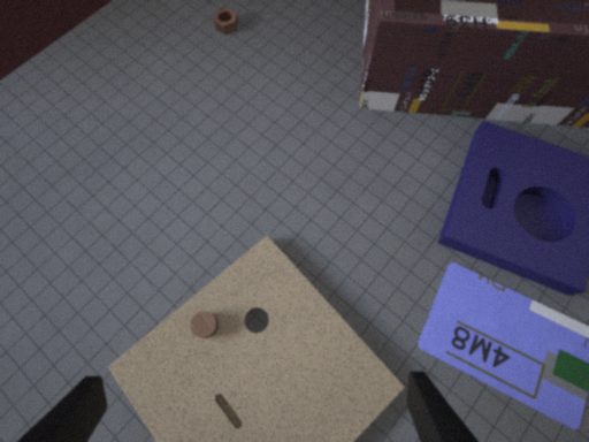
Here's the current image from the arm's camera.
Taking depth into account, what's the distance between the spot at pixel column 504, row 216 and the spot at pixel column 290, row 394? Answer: 15.4 centimetres.
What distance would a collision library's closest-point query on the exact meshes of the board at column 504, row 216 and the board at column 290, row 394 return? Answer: 7.4 centimetres.
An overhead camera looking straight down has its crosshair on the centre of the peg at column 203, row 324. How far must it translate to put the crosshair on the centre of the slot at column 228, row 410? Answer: 4.4 centimetres.
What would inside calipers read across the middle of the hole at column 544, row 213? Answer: 3.5 centimetres.
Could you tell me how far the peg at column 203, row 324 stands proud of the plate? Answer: 0.7 centimetres.
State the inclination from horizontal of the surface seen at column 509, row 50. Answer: 90 degrees.
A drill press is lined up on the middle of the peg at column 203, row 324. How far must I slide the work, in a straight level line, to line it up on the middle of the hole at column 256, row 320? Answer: 2.7 centimetres.
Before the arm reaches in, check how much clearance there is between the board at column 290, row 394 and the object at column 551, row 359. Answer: 2.1 centimetres.
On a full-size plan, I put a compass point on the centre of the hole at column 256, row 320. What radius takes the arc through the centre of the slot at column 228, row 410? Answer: 4.5 centimetres.
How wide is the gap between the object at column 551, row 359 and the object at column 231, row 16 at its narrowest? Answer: 22.8 centimetres.
